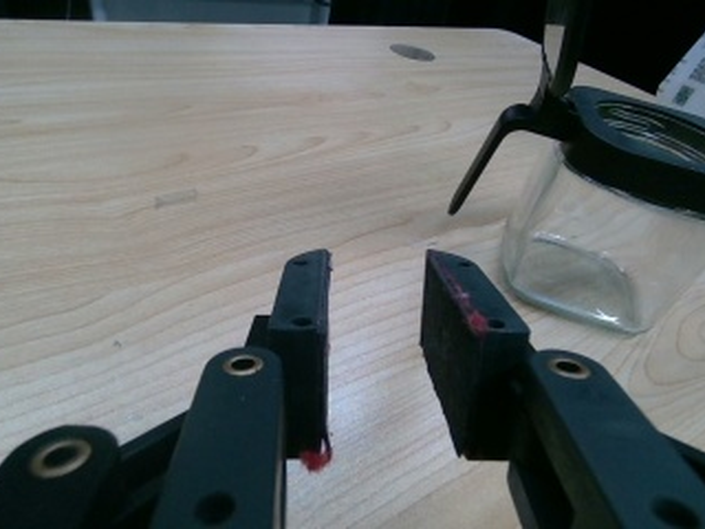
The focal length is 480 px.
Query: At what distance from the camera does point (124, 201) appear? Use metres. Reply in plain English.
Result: In camera coordinates, point (124, 201) has a depth of 0.224 m.
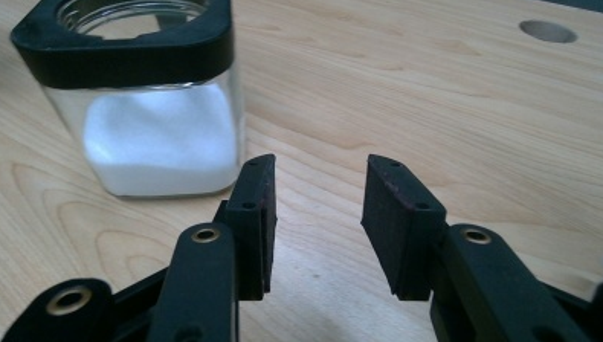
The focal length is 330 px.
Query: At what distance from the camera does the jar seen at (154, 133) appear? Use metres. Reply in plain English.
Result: In camera coordinates, the jar seen at (154, 133) has a depth of 0.144 m.
